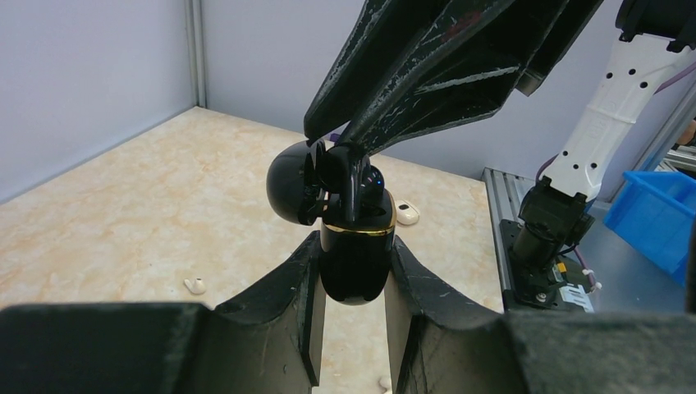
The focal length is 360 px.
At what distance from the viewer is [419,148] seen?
33.52 inches

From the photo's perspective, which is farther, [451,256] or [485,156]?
[485,156]

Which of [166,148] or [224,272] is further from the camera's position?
[166,148]

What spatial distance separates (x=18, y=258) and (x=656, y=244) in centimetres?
95.4

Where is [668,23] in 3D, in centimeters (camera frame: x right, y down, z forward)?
(33.3, -18.3, 37.2)

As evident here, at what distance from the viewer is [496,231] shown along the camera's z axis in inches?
24.98

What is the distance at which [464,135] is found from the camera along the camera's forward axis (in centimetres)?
81.4

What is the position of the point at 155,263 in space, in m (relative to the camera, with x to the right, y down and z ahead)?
(-0.252, 0.084, 0.448)

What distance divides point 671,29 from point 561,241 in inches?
10.78

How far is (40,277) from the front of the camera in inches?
15.91

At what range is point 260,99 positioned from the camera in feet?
2.901

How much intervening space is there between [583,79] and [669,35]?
0.350 metres

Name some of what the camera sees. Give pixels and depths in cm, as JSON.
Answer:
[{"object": "upright glossy black charging case", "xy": [354, 275], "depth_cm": 10.2}, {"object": "black earbud", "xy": [352, 185], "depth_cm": 10.1}]

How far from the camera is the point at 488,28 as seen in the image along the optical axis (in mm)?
131

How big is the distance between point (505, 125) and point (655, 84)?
1.288ft

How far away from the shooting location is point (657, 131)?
2.324 feet

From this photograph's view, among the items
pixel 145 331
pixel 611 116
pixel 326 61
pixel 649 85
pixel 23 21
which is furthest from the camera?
pixel 326 61

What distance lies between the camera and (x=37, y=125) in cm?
53.7
